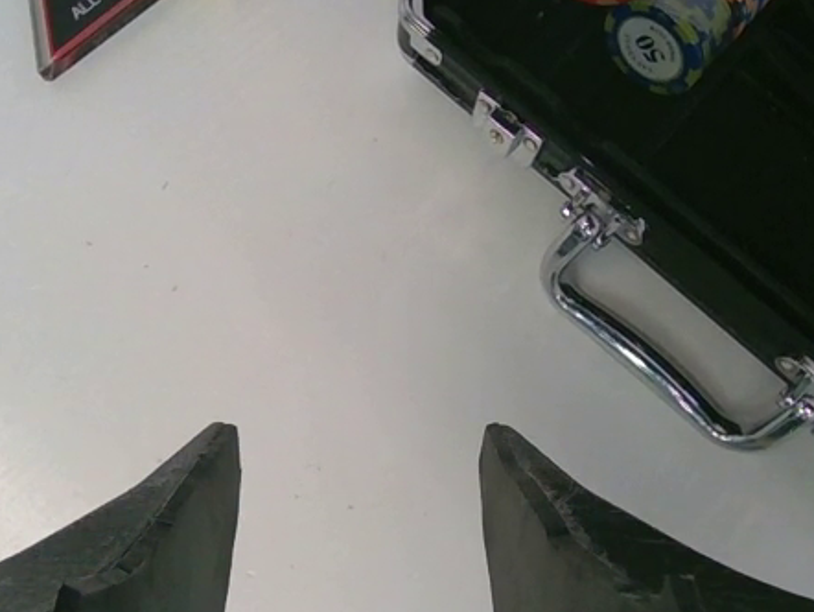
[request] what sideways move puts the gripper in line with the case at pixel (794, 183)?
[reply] Approximately 0.161 m to the right.
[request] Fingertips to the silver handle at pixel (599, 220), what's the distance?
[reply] About 0.156 m straight-line.
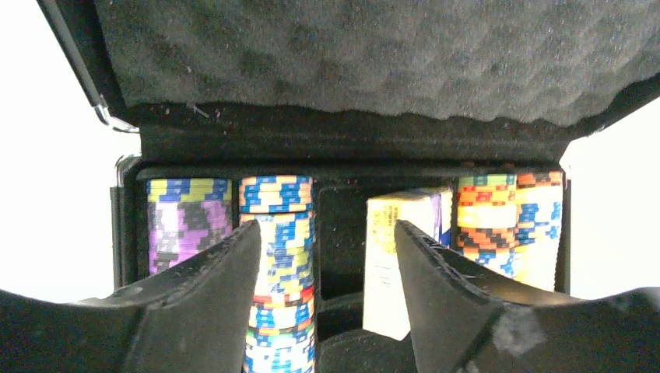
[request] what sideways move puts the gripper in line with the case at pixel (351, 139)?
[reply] Approximately 0.012 m to the right.
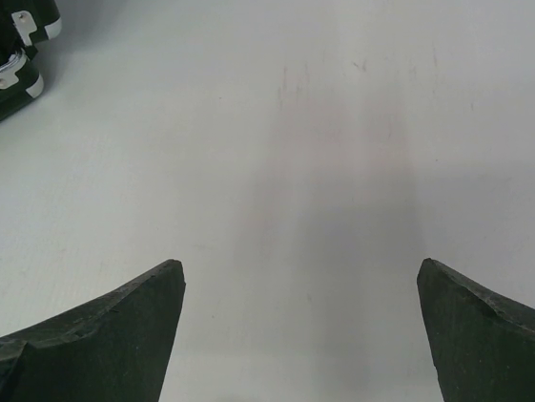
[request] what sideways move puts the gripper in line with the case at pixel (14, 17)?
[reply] Approximately 0.183 m to the left.
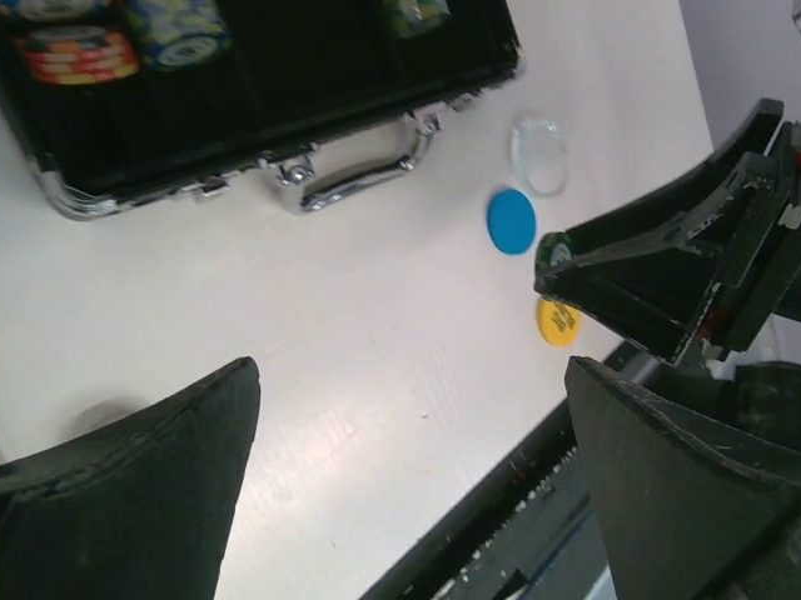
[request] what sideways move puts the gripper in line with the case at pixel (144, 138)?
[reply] Approximately 0.115 m to the left.
